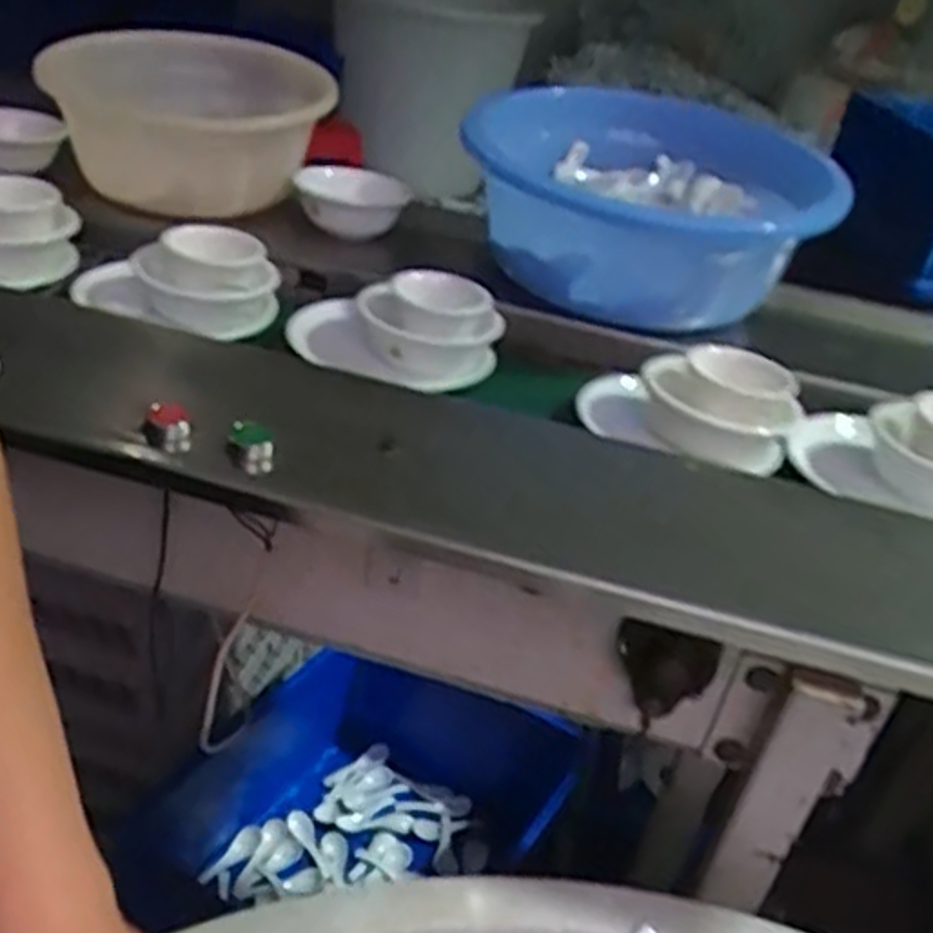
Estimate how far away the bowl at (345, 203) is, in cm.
102.3
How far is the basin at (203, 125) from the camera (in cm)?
99.0
